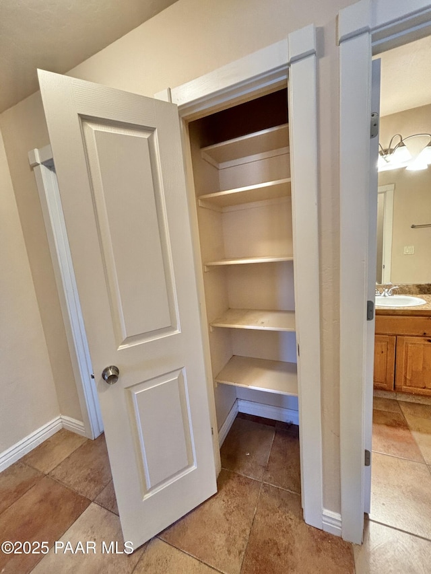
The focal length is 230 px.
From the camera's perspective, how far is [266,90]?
98 centimetres

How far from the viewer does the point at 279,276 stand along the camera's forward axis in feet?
5.50

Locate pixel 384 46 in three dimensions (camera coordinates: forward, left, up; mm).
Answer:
(809, -601, 855)

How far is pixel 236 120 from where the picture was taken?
1.67 m

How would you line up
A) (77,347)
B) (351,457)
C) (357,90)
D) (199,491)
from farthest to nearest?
1. (77,347)
2. (199,491)
3. (351,457)
4. (357,90)

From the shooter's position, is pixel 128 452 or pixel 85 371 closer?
pixel 128 452

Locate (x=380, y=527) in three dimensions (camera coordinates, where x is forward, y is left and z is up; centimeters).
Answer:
(114, -82, -120)

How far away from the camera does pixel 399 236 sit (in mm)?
2064

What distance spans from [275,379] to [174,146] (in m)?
1.50

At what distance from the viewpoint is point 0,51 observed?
1.13m

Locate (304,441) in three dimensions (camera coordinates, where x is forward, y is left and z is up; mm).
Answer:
(1099, -427, -746)

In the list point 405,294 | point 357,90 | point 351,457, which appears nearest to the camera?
point 357,90

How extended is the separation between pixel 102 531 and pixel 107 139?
193 cm

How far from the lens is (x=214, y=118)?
1.68 m

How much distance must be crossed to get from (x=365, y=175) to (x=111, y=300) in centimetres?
110

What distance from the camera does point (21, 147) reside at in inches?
62.6

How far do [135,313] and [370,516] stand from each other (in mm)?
1602

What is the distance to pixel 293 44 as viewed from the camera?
830 millimetres

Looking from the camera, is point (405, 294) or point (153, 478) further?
point (405, 294)

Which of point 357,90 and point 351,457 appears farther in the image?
point 351,457

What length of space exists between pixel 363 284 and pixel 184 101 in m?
1.11

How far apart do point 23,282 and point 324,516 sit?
2437 mm

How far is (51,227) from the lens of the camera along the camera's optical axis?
1606mm
